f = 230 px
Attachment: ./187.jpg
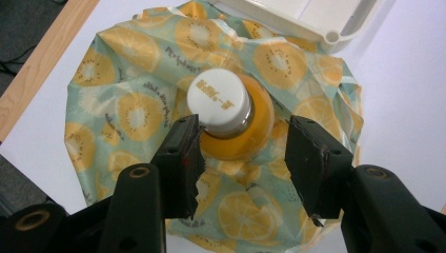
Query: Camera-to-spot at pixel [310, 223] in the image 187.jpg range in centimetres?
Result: Approximately 18 cm.
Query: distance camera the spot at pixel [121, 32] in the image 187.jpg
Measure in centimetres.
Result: About 20 cm.
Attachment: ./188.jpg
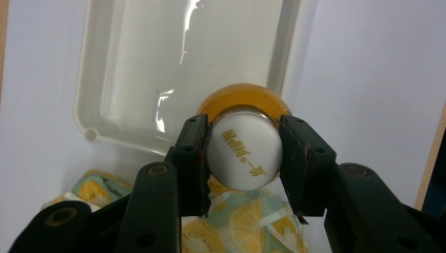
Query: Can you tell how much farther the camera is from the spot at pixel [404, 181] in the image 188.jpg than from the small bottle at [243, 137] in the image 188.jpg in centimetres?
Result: by 15 cm
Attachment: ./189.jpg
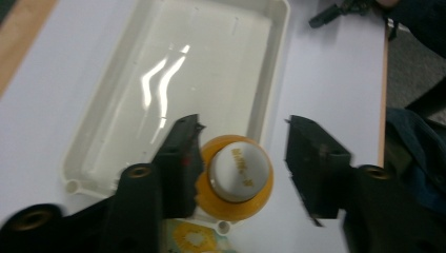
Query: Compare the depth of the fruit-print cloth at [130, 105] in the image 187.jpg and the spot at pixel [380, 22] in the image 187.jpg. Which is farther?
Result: The spot at pixel [380, 22] in the image 187.jpg lies farther out.
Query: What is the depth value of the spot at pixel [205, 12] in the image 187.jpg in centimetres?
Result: Roughly 24 cm from the viewpoint.
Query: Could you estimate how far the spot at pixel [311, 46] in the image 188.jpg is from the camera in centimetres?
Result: That's 24 cm.
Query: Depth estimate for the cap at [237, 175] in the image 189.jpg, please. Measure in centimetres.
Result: I'd estimate 11 cm.
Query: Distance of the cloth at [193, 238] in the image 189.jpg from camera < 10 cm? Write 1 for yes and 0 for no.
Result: 0
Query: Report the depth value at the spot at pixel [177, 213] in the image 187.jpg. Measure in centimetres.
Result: Roughly 8 cm.
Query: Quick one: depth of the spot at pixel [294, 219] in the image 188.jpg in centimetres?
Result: 24 cm, roughly.
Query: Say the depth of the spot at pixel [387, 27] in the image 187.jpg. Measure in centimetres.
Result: The camera is 26 cm from the spot at pixel [387, 27] in the image 187.jpg.
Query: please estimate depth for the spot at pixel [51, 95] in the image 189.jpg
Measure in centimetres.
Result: I'd say 30 cm.
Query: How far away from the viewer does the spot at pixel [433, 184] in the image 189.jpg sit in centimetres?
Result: Its depth is about 36 cm.
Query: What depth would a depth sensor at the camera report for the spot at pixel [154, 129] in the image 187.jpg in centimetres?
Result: Roughly 23 cm.
